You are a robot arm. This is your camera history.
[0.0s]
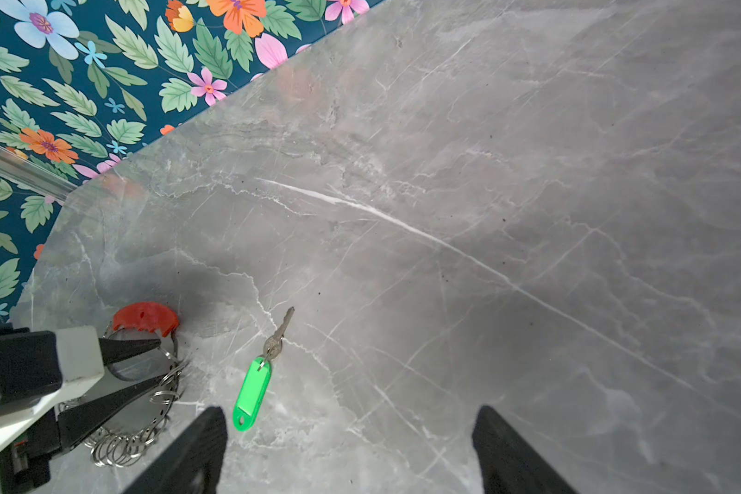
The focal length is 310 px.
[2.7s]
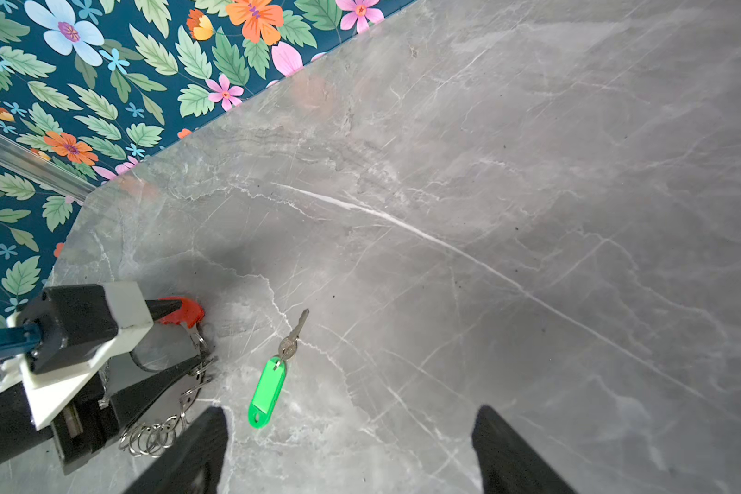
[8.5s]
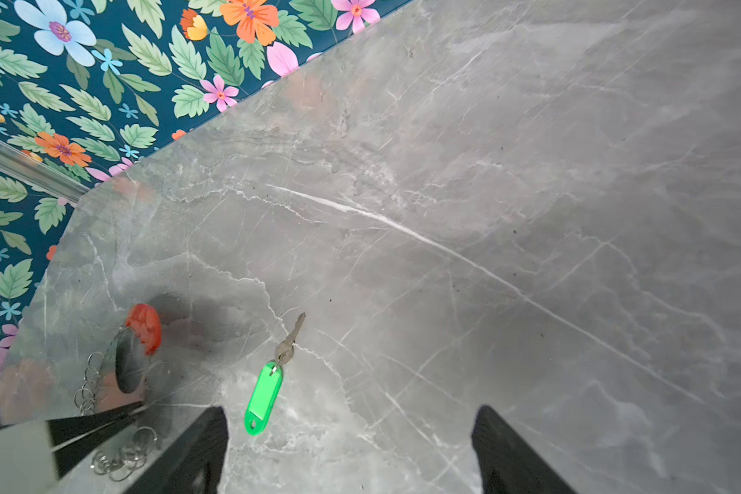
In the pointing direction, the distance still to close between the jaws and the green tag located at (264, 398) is 9.9 cm.
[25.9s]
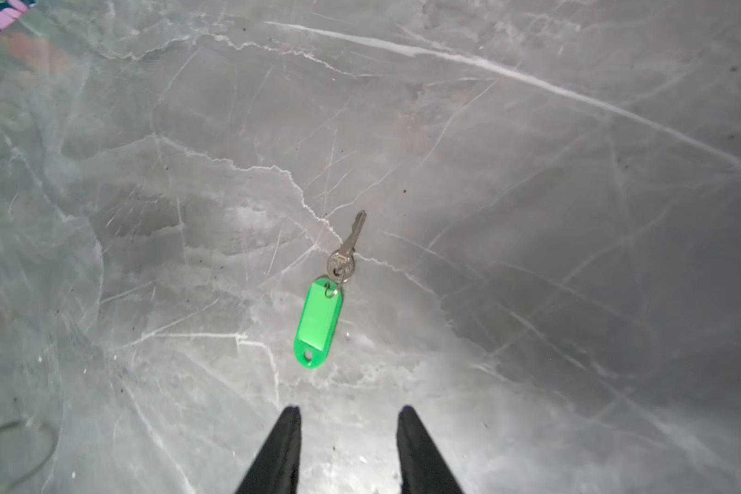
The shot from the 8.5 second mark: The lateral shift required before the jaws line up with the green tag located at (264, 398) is 6.0 cm to the left.
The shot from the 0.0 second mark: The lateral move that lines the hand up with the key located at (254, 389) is 6.7 cm to the left.
